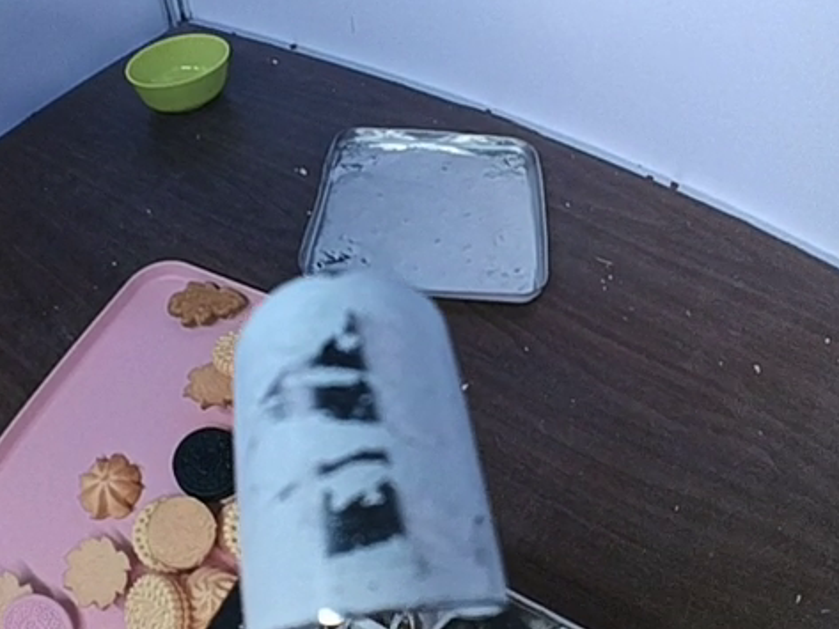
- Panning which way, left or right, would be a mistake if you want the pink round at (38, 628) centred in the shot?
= right
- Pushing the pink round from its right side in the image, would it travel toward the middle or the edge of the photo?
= the edge
